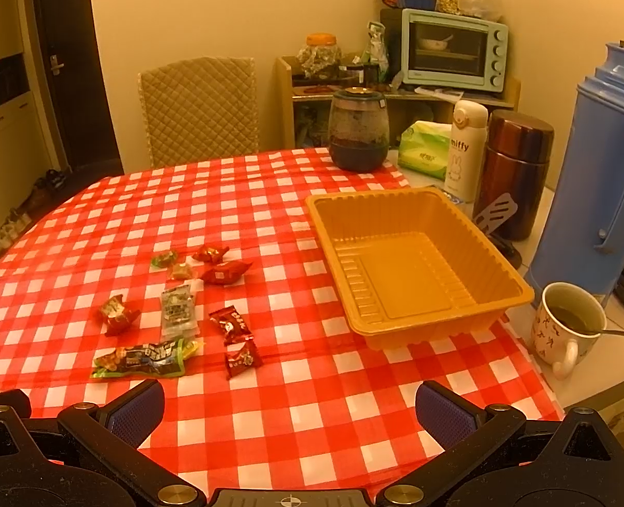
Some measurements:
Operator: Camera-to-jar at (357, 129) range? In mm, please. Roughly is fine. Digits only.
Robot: 729
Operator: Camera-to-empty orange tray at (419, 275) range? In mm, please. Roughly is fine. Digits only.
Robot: 509
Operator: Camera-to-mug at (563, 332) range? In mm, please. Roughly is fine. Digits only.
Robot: 332
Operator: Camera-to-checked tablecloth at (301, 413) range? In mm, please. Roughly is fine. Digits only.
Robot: 341
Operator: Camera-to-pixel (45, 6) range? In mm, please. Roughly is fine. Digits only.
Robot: 2132
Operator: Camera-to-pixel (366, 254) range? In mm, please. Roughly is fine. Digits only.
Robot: 548
